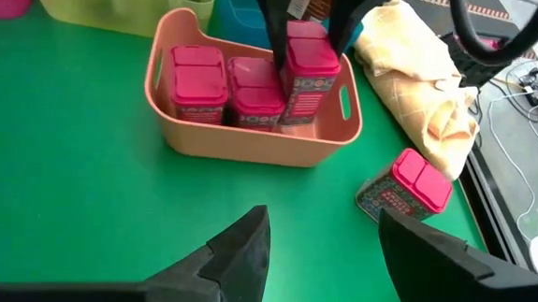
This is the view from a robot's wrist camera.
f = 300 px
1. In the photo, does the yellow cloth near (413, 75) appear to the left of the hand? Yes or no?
no
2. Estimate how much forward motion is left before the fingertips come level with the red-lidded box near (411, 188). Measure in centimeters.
17.5 centimeters
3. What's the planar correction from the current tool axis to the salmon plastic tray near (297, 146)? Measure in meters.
left 0.015 meters, down 0.031 meters
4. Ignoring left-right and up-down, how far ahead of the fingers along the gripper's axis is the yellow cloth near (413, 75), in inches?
14.0 inches
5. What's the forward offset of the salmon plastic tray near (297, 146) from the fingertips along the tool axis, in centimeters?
19.5 centimeters
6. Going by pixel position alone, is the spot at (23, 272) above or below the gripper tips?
below
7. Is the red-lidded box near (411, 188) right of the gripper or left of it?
right
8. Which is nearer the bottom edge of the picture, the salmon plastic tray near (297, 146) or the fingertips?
the fingertips
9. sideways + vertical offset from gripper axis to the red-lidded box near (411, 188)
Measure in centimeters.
right 9.8 centimeters, down 6.8 centimeters
